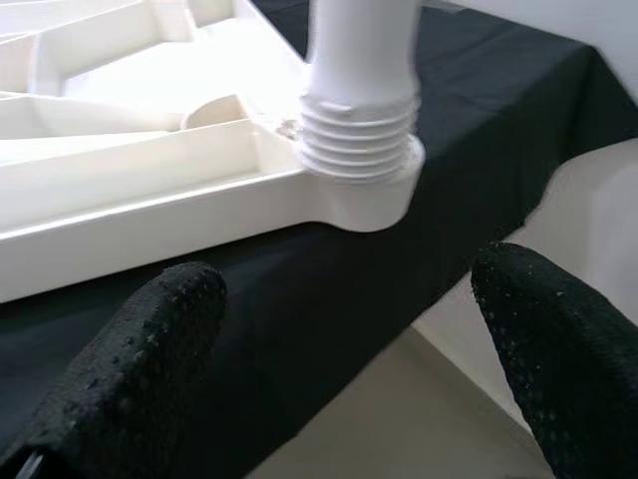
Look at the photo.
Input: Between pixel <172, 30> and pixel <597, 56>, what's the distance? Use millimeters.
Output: It comes to 399 mm.
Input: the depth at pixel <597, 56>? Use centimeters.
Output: Roughly 38.9 cm.
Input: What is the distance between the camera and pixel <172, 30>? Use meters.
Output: About 0.356 m.
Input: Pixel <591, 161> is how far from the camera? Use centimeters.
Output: Looks like 43.8 cm.
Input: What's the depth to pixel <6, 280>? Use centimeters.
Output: It's roughly 16.4 cm from the lens.
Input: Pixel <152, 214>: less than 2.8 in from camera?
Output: no
